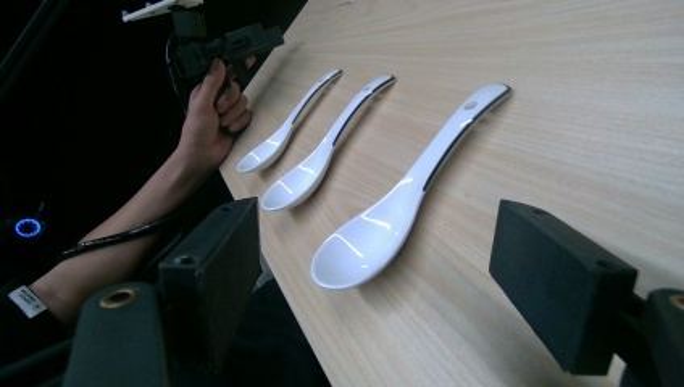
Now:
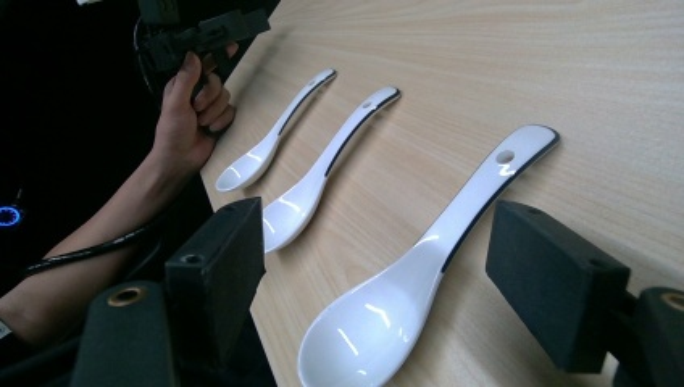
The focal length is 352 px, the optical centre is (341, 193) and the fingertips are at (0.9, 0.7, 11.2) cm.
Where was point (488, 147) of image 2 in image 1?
[459, 106]
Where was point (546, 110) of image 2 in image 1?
[503, 74]
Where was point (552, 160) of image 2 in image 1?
[506, 106]
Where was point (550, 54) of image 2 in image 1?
[508, 35]
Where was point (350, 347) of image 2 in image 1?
[356, 253]
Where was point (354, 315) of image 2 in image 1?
[359, 229]
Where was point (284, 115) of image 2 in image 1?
[297, 108]
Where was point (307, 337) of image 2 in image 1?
[318, 254]
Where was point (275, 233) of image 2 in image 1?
[292, 194]
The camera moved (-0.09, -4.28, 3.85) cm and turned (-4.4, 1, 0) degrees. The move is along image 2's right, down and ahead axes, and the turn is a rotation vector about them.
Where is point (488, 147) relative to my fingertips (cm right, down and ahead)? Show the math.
Same point in image 1: (459, 106)
Lens distortion: small
Without the rotation = (459, 106) rotated by (4.4, -1, 0) degrees = (455, 77)
Parallax in y = 77 - 147 = -70 px
Pixels from centre = 77 - 193 = -116 px
Depth = (focal length × move down - pixels from centre × move ahead) / parallax = (352 × (-4.28) - (-116) × 3.85) / (-70) = (-1506.56 - (-446.6)) / (-70) = -1059.96 / (-70) = 15.1 cm
Right of the camera = (x - centre x) × depth / focal length = (488 - 341) × 15.1 / 352 = 6.3 cm
Down from the camera = (y - centre y) × depth / focal length = (147 - 193) × 15.1 / 352 = -2.0 cm
From the fingertips = (right, down, depth) - fingertips = (6.3, -2.0, 15.1) - (0.9, 0.7, 11.2) = (5.4, -2.7, 3.9) cm
Is that point where the fingertips would close? no
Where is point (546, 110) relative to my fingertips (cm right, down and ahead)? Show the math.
Same point in image 1: (503, 74)
Lens distortion: small
Without the rotation = (503, 74) rotated by (4.4, -1, 0) degrees = (500, 44)
Parallax in y = 44 - 110 = -66 px
Pixels from centre = 44 - 193 = -149 px
Depth = (focal length × move down - pixels from centre × move ahead) / parallax = (352 × (-4.28) - (-149) × 3.85) / (-66) = (-1506.56 - (-573.65)) / (-66) = -932.91 / (-66) = 14.1 cm
Right of the camera = (x - centre x) × depth / focal length = (546 - 341) × 14.1 / 352 = 8.2 cm
Down from the camera = (y - centre y) × depth / focal length = (110 - 193) × 14.1 / 352 = -3.3 cm
From the fingertips = (right, down, depth) - fingertips = (8.2, -3.3, 14.1) - (0.9, 0.7, 11.2) = (7.3, -4.0, 2.9) cm
Is that point where the fingertips would close? no
